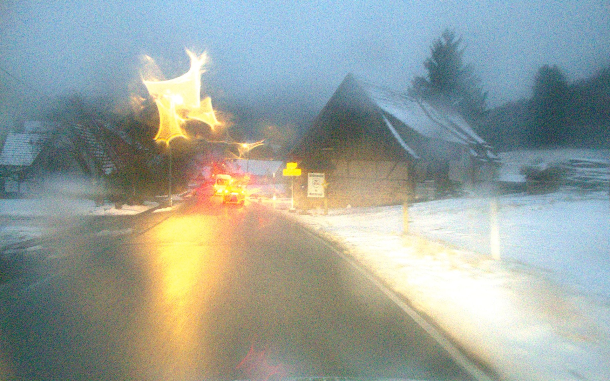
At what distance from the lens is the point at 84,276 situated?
8.62 m

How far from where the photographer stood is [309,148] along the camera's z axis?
1391 inches

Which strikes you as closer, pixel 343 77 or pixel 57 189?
pixel 343 77

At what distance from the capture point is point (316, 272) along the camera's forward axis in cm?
913

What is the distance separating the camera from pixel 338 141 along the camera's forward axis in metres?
34.2

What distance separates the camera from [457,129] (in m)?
49.0

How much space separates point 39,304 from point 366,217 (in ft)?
54.8

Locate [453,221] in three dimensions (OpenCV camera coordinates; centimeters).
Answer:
(495, 113, 1764)

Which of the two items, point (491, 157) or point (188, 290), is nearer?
point (188, 290)

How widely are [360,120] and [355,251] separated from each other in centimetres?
2227

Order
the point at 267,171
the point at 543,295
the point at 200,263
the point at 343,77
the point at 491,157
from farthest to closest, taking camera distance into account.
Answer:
the point at 491,157 > the point at 343,77 > the point at 267,171 > the point at 200,263 > the point at 543,295

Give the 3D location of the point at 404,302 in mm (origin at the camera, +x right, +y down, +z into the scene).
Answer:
(1287, 1490, 6982)

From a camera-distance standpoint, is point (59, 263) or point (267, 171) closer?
point (59, 263)

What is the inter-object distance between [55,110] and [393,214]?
2127 centimetres

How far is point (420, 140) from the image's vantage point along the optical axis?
109 ft

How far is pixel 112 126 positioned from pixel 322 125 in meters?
13.4

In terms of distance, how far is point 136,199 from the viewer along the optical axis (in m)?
41.2

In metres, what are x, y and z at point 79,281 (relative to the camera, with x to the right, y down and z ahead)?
(-3.75, 1.46, 8.36)

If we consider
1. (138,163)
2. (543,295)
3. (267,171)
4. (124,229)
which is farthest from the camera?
(138,163)

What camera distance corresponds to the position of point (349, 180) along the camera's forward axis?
1335 inches

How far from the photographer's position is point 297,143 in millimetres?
30967

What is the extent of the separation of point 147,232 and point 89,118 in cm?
1823

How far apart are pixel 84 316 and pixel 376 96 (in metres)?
30.7
